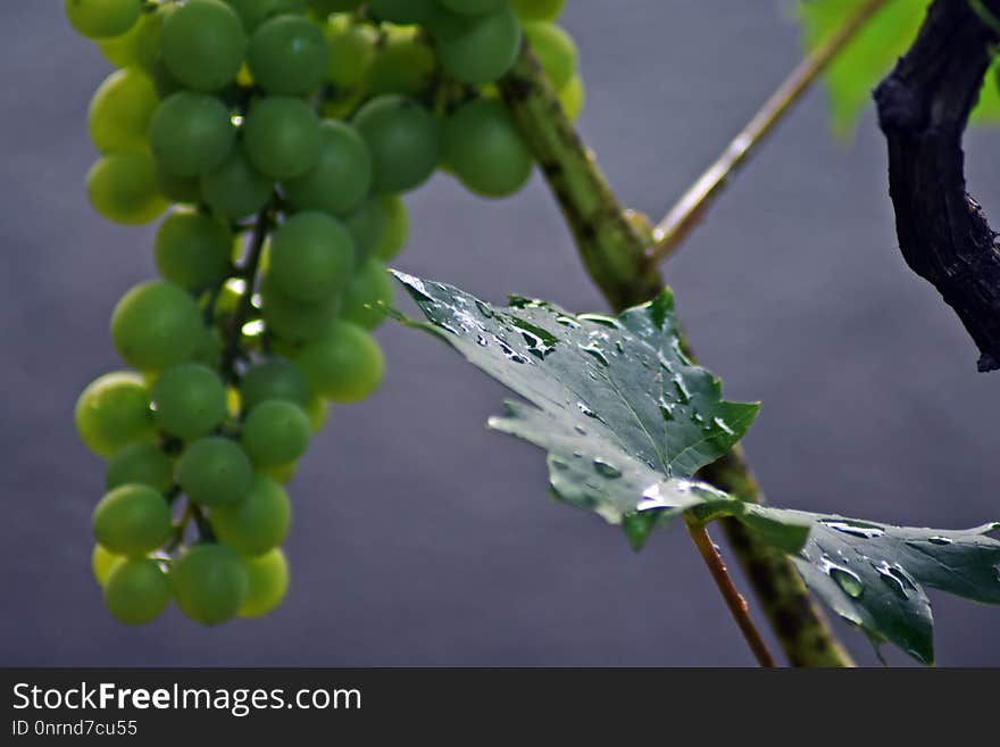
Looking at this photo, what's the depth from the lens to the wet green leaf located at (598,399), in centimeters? 24.1 centimeters
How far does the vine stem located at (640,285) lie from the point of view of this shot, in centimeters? 34.9 centimeters
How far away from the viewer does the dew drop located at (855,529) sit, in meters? 0.237 meters
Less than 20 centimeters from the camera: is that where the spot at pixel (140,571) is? No
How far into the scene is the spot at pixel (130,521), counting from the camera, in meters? 0.354 meters
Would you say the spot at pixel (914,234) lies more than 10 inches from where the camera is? No
